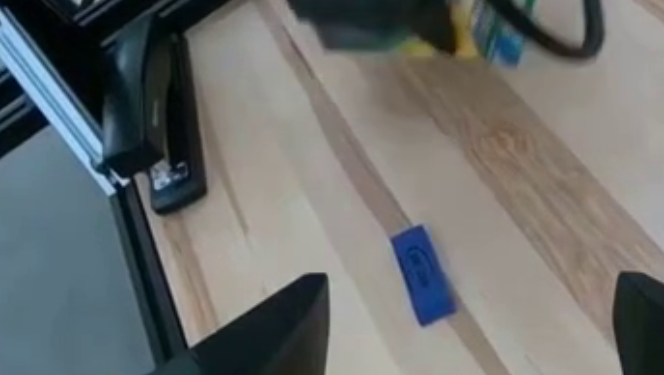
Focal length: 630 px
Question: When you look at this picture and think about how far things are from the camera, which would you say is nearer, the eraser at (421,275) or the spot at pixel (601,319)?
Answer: The closer one is the spot at pixel (601,319).

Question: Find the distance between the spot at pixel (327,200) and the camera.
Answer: About 36.6 centimetres from the camera.

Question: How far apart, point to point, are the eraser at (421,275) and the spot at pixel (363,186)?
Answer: 7.1 centimetres or so.

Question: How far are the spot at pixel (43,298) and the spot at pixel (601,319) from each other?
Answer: Roughly 145.4 centimetres in a straight line.

